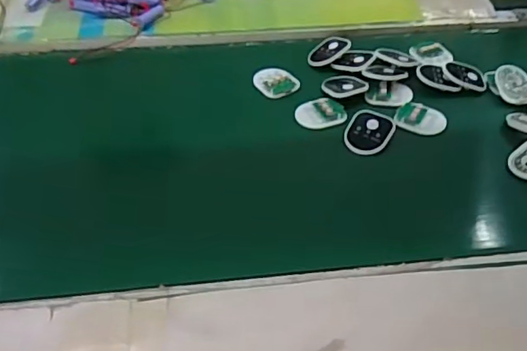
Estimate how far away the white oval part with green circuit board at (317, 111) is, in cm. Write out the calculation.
Endpoints: (295, 120), (344, 108)
Real span ≈ 6.0 cm
Span in pixels = √((344 - 295)² + (120 - 108)²) = 50 px
Focal length ≈ 530 px
Depth = focal length · real span / span in pixels = 530 · 6.0 / 50 = 63.6 cm
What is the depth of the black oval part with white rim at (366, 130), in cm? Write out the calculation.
Endpoints: (344, 132), (394, 132)
Real span ≈ 5.7 cm
Span in pixels = 394 - 344 = 50 px
Depth = focal length · real span / span in pixels = 530 · 5.7 / 50 = 60.4 cm
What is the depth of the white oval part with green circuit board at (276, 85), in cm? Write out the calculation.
Endpoints: (252, 83), (300, 83)
Real span ≈ 6.1 cm
Span in pixels = 300 - 252 = 48 px
Depth = focal length · real span / span in pixels = 530 · 6.1 / 48 = 67.4 cm
